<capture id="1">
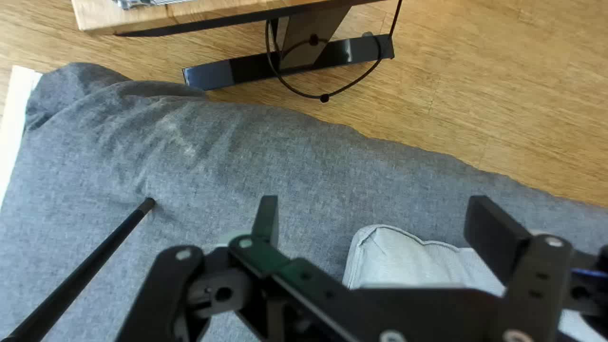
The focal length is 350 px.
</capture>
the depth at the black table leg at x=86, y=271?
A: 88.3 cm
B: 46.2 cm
B

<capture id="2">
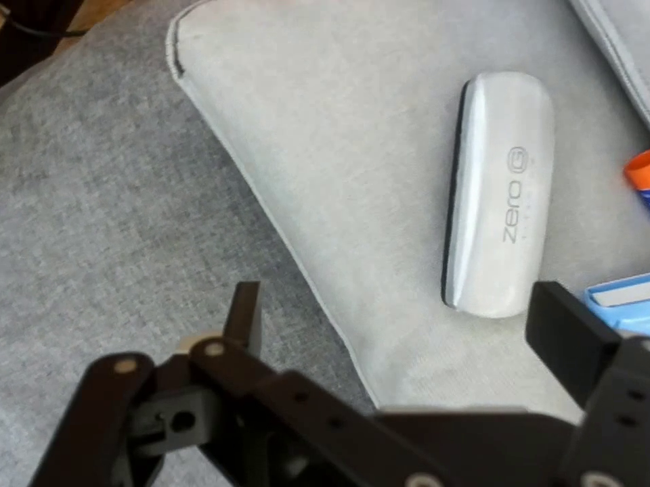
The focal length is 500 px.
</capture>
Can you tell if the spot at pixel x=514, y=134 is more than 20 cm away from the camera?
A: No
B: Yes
B

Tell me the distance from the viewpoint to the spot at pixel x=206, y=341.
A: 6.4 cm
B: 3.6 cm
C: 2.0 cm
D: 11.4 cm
D

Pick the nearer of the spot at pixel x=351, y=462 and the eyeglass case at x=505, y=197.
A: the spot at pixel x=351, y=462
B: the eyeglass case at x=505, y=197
A

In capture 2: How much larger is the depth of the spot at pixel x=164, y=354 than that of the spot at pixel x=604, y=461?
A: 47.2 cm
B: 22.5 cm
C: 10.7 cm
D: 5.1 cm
A

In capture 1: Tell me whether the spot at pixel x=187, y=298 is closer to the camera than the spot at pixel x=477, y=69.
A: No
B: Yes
B

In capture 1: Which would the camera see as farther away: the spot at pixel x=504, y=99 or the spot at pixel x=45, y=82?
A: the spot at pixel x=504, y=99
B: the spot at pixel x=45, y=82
A

